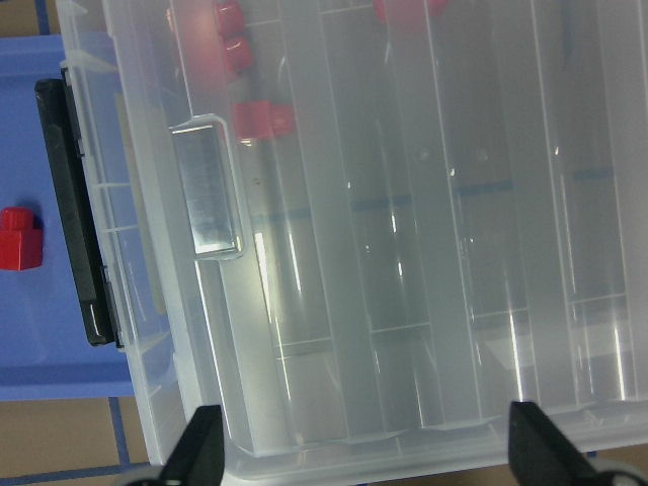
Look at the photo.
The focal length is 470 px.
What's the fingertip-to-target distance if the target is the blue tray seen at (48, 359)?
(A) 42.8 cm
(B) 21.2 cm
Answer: (A)
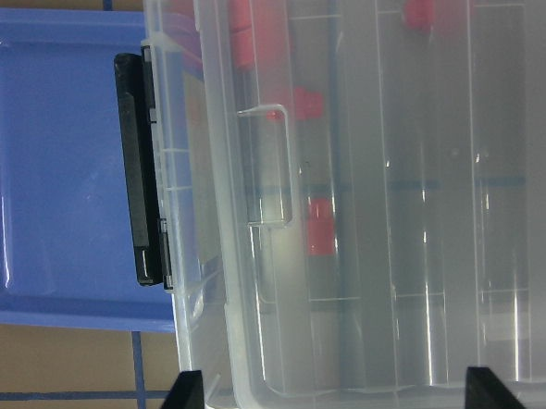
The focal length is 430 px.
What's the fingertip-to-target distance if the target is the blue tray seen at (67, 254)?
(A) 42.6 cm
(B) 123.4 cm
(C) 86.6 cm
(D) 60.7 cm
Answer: (A)
